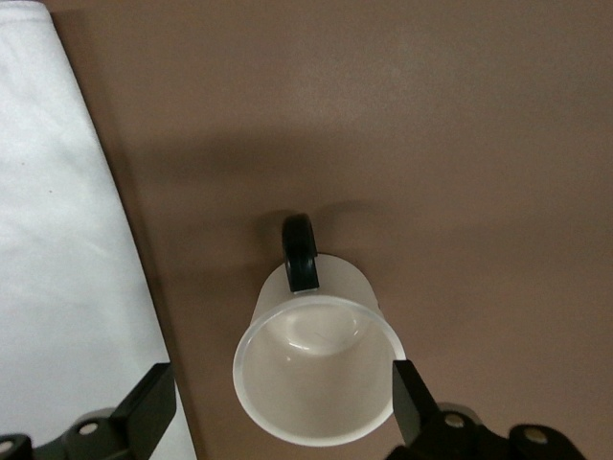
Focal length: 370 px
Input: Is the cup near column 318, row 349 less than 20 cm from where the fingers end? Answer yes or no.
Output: Yes.
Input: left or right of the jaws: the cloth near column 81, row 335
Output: Left.
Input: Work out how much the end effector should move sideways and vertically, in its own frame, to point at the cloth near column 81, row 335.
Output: Left 16.5 cm, down 3.6 cm.
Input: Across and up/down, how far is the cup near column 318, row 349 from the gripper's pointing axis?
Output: Right 2.0 cm, down 4.6 cm.
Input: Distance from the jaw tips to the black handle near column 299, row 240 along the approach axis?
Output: 4.6 cm.
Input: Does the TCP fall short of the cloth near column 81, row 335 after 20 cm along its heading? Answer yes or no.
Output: No.
